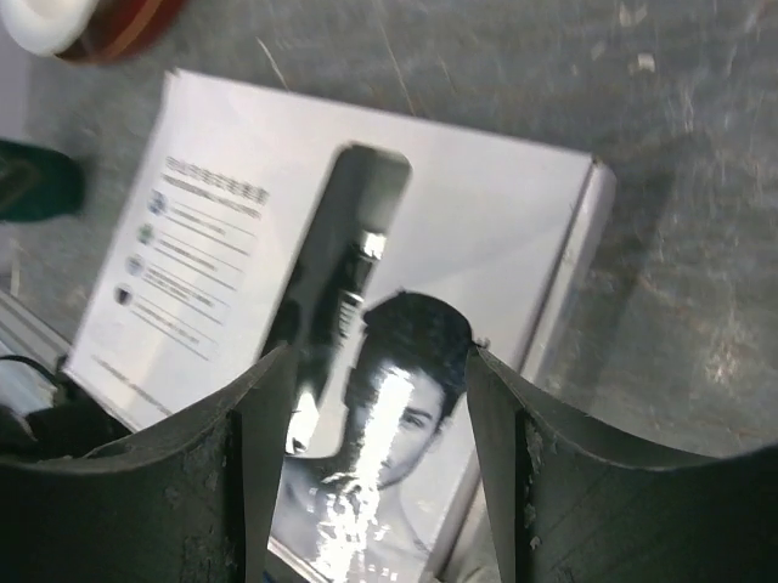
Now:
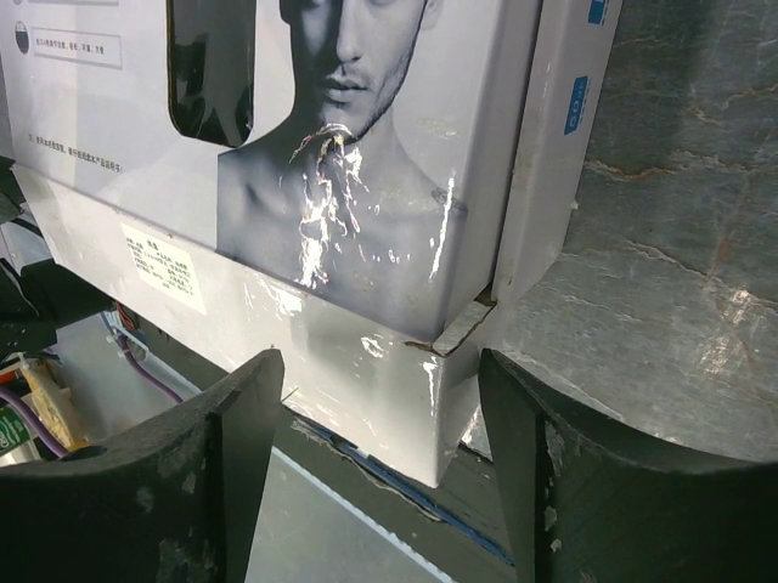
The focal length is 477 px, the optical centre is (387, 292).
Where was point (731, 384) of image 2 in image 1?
out of view
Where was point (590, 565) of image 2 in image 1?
on the gripper
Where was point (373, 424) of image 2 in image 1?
out of view
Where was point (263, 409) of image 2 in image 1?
on the gripper
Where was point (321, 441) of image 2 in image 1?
out of view
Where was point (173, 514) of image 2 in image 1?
on the gripper
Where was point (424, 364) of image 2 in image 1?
out of view
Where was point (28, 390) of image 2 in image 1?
out of view
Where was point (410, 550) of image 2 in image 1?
out of view
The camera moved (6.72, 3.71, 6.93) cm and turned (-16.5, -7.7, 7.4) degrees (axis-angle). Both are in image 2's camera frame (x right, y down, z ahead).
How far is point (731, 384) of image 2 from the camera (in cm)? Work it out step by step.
Match in image 1: out of view, so can't triangulate
Depth ≈ 17.3 cm
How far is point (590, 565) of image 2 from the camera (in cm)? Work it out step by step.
Match in image 1: it moves with the camera, so can't triangulate
Depth ≈ 7.2 cm
